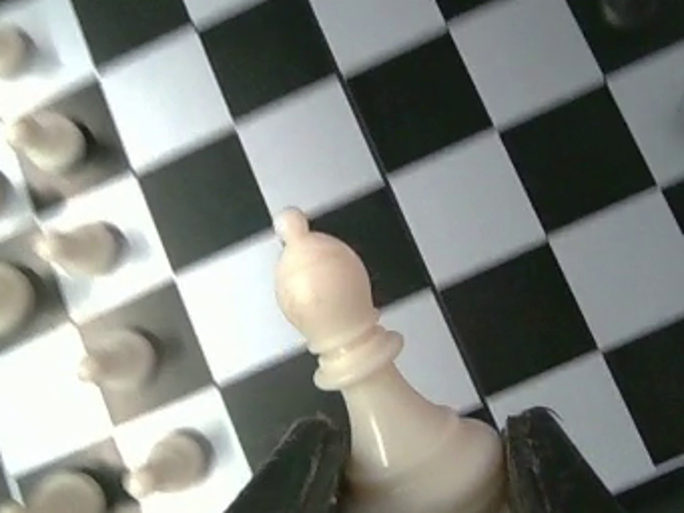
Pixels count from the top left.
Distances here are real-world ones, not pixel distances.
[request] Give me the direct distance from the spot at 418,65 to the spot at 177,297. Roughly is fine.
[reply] roughly 9 cm
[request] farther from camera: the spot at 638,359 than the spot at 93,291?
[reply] nope
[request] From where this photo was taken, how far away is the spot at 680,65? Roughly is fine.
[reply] roughly 19 cm
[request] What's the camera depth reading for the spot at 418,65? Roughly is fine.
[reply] roughly 21 cm
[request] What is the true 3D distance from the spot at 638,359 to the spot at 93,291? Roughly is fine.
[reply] roughly 15 cm
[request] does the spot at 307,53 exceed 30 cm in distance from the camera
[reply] nope
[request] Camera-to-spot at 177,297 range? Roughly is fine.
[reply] roughly 22 cm
